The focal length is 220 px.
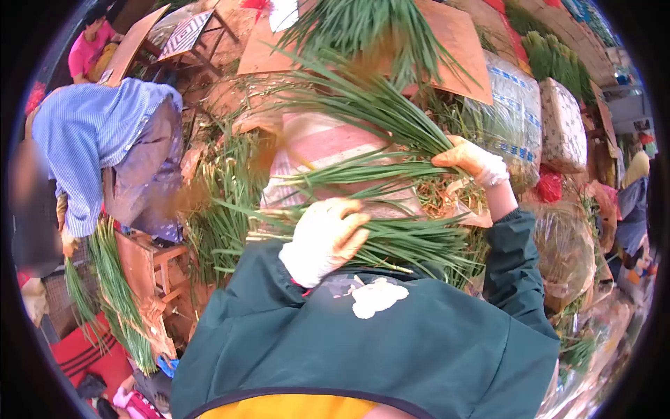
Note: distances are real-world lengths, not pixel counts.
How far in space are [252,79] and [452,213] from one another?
992 millimetres

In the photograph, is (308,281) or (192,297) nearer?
(308,281)

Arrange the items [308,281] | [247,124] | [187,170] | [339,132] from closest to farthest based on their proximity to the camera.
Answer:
1. [308,281]
2. [339,132]
3. [187,170]
4. [247,124]

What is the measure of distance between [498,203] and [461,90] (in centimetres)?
30.5

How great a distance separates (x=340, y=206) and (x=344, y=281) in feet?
0.358

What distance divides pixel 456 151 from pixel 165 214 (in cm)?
93.8

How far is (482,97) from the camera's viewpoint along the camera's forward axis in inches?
15.92

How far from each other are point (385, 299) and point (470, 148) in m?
0.285

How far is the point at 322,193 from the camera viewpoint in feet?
1.221

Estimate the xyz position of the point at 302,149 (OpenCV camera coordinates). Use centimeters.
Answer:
(-6.1, -10.3, 35.9)

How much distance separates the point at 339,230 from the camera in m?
0.277

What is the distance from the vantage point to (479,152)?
30.3 centimetres

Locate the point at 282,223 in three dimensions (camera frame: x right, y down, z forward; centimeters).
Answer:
(-9.3, 2.5, 35.4)

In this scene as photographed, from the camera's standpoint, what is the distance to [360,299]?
9.16 inches

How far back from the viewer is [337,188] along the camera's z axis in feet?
1.222

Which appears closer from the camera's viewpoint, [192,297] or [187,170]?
[187,170]

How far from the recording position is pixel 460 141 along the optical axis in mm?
323

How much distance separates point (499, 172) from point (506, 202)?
0.052 metres

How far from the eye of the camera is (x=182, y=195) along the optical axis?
673mm

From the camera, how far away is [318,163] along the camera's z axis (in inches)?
14.24

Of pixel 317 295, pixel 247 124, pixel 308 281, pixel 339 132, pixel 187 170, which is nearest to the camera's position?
pixel 317 295

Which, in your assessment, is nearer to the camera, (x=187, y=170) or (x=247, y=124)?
(x=187, y=170)

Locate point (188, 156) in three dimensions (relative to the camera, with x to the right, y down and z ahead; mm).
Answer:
(-535, -187, 619)
